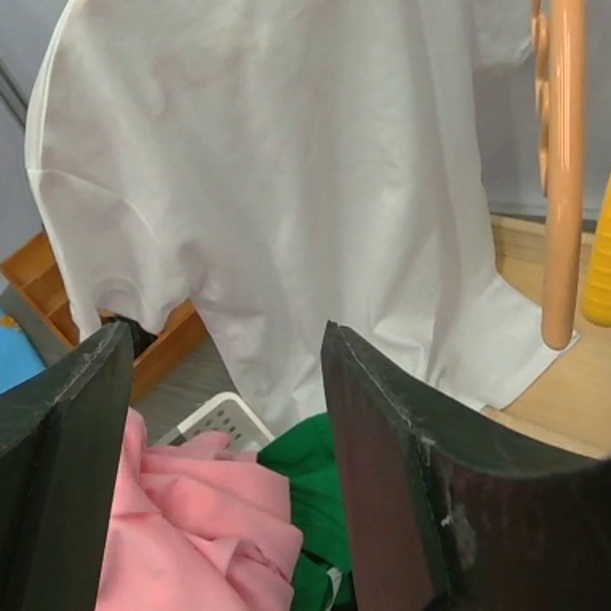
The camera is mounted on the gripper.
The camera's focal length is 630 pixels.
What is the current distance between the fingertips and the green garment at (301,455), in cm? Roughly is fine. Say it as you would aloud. thirty-eight centimetres
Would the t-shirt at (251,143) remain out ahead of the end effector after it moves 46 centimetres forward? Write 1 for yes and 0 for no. 0
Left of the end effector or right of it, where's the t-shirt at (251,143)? right
